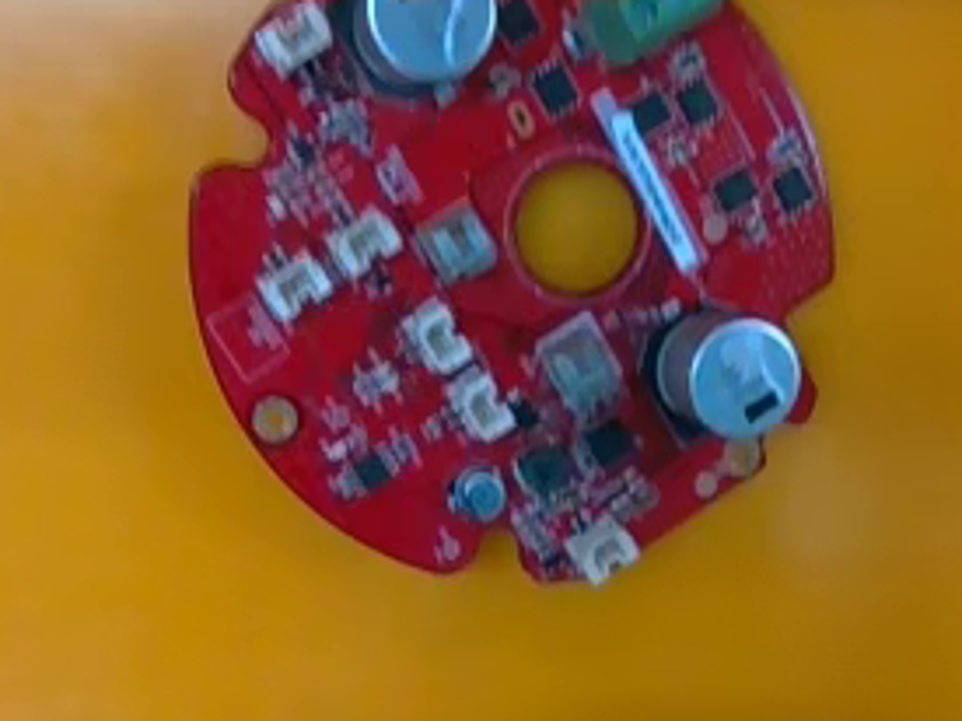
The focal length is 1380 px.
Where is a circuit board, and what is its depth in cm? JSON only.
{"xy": [379, 313], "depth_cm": 18.7}
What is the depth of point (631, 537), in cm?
20.2
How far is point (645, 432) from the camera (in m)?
0.199
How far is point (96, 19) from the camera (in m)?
0.185
